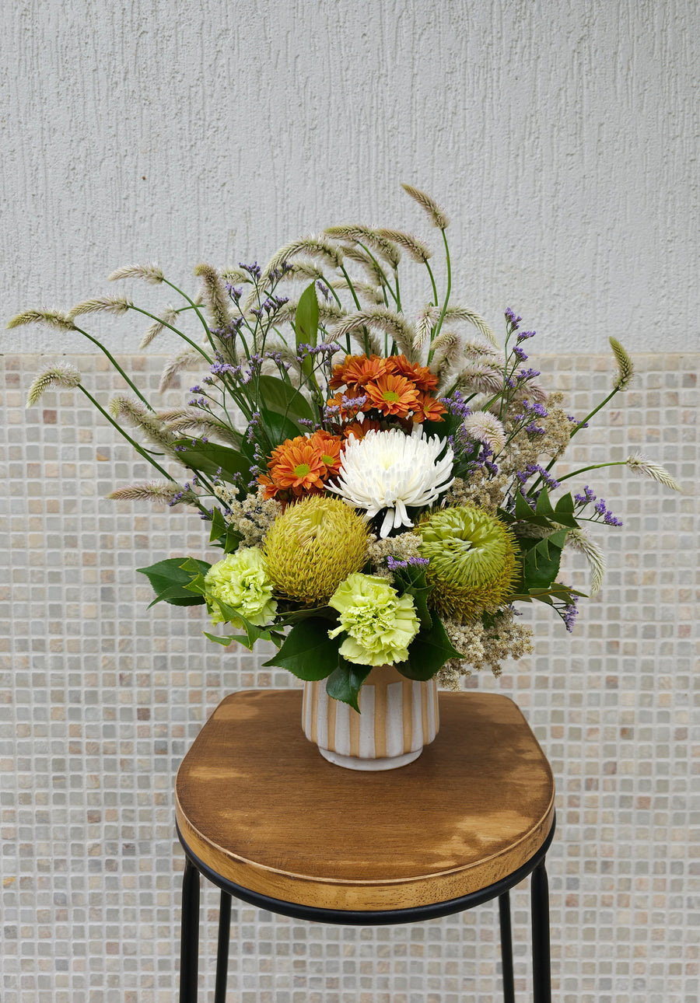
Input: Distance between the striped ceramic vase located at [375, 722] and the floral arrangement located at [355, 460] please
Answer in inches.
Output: 9.9
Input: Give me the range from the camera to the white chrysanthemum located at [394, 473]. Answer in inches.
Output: 26.8
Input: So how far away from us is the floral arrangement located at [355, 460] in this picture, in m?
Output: 0.694
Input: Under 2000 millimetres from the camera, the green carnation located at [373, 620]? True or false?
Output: True.
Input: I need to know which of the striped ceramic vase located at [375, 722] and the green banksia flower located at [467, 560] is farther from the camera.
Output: striped ceramic vase
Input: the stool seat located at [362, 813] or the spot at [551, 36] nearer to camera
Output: stool seat located at [362, 813]
